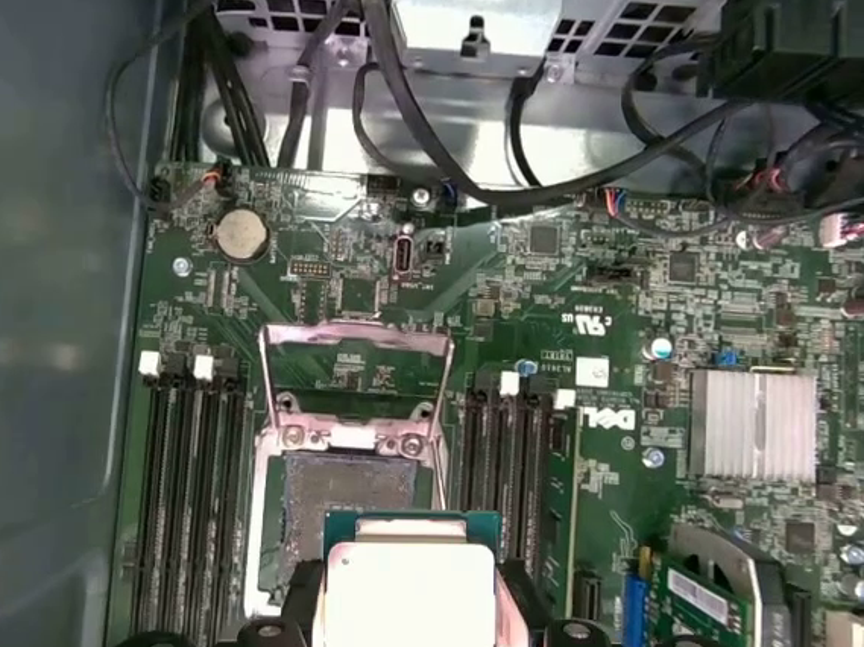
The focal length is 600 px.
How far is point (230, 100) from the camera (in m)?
0.261
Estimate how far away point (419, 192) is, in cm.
24.7
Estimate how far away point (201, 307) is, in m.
0.244
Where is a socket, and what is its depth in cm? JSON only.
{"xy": [350, 495], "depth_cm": 23.5}
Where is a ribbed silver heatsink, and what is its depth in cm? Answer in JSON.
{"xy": [753, 421], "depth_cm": 23.1}
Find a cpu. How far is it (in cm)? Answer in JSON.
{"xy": [409, 618], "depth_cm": 15.0}
